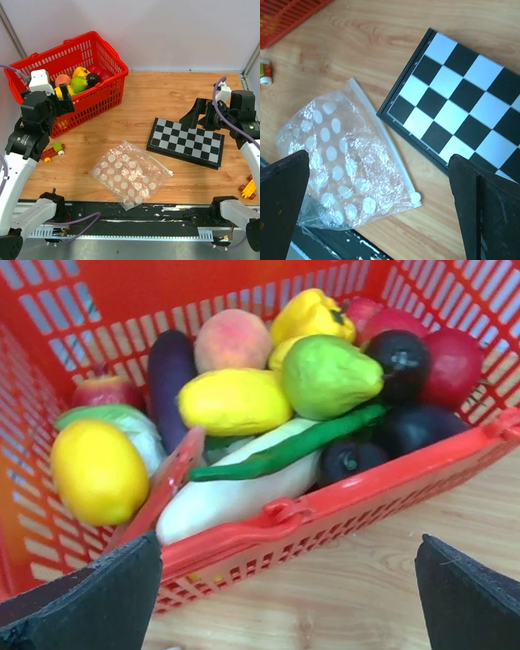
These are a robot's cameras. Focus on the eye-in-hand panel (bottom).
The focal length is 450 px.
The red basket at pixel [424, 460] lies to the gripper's right.
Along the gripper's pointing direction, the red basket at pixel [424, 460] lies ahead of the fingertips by four inches.
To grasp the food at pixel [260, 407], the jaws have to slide left.
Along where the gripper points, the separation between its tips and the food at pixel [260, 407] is eight inches.
